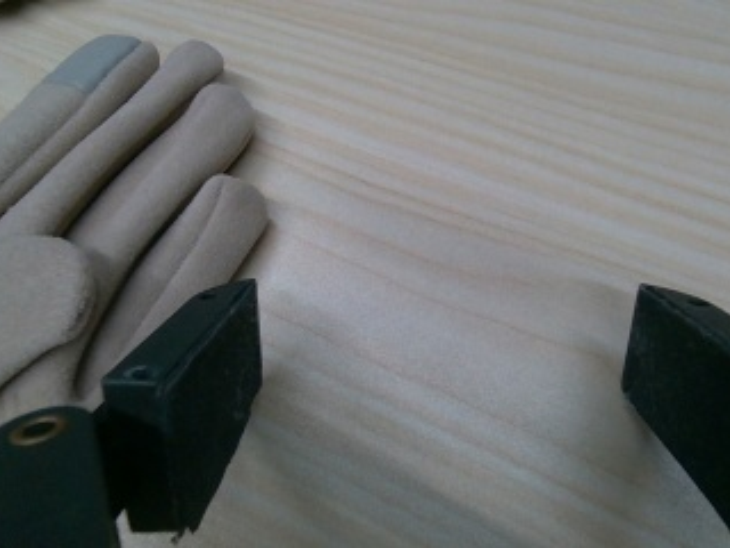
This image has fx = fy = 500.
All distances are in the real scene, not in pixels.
The distance of point x=560, y=147 from point x=94, y=281 is about 5 inches.
Comparing point x=94, y=281 with point x=217, y=361, the object at greater depth is point x=94, y=281.
Measured from the camera, the closer of point x=80, y=30 and point x=183, y=501 is point x=183, y=501.
Point x=560, y=147 sits 5 inches from the camera.
Point x=384, y=142 has a depth from the camera of 5 inches.
The camera's distance to point x=708, y=49 comes out to 6 inches.
